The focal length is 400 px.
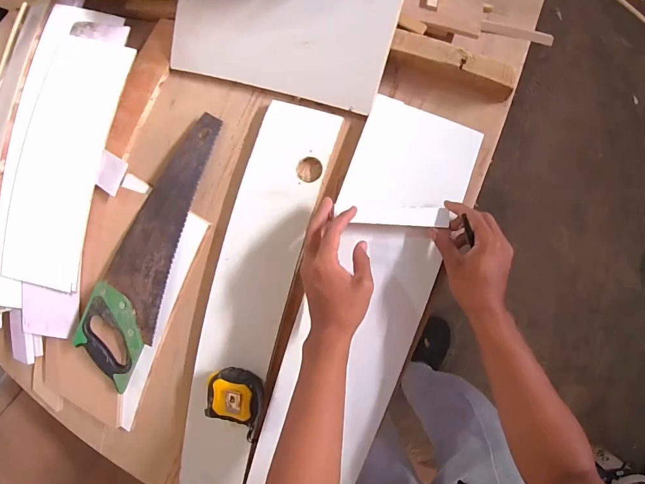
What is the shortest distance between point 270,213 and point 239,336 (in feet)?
0.599

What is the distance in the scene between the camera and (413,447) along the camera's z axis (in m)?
1.253

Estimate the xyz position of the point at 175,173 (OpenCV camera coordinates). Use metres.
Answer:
(-0.225, -0.102, 0.570)

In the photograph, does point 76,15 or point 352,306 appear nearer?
point 352,306

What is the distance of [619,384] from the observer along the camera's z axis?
1115 millimetres

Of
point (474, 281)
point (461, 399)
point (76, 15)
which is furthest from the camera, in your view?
point (461, 399)

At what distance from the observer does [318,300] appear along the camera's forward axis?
1.476ft

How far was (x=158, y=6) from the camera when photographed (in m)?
0.552

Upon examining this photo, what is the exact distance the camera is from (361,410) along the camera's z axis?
1.723 ft

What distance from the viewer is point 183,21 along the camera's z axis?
1.778ft

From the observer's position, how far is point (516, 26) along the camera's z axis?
1.716 ft

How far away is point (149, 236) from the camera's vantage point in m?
0.565

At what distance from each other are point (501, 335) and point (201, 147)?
49.1 centimetres

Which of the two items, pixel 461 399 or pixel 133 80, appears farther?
pixel 461 399

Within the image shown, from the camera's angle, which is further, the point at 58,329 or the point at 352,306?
the point at 58,329

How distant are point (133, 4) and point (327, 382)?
2.256ft

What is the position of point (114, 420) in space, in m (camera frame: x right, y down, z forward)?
(-0.385, 0.311, 0.589)

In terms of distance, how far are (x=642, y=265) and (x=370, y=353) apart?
1263mm

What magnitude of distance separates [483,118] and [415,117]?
0.347 ft

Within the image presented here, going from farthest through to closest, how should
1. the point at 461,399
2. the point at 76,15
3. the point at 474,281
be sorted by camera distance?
the point at 461,399
the point at 76,15
the point at 474,281

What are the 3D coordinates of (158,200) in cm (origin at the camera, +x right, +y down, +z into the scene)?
(-25.1, -6.1, 56.8)

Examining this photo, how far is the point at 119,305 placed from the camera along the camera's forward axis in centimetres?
54.6

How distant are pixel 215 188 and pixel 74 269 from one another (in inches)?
10.80
